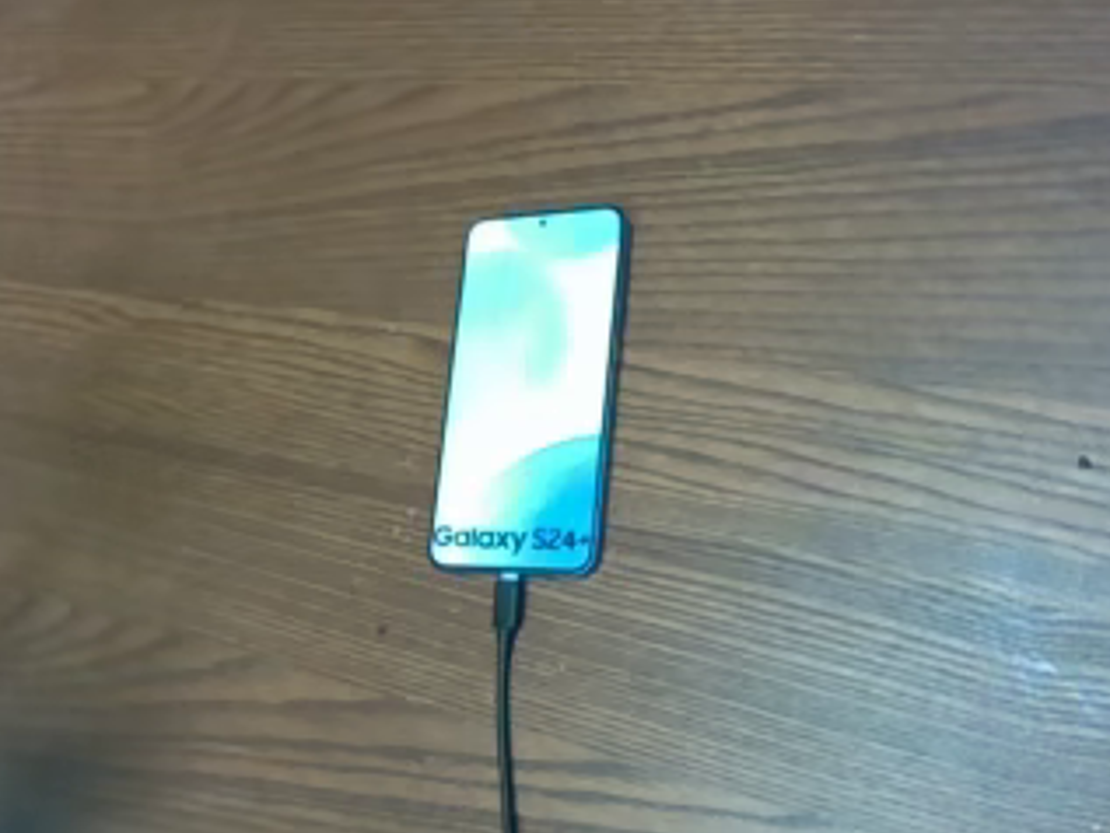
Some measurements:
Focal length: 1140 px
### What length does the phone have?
Roughly 15.8 centimeters.

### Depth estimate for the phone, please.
Roughly 48.9 centimeters.

